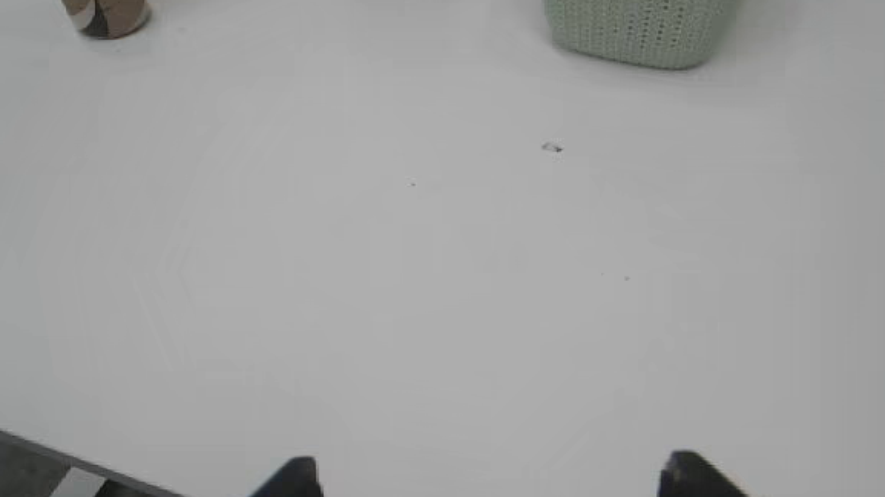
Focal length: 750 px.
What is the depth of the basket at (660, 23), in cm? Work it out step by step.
True size ≈ 12.2 cm
Edge pixels: (549, 23), (724, 23)
Apparent size = 724 - 549 = 175 px
Depth = focal length * true size / apparent size = 750 * 12.2 / 175 = 52.3 cm
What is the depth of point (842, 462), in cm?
36.0
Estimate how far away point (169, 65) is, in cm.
56.1
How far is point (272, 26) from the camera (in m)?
0.59
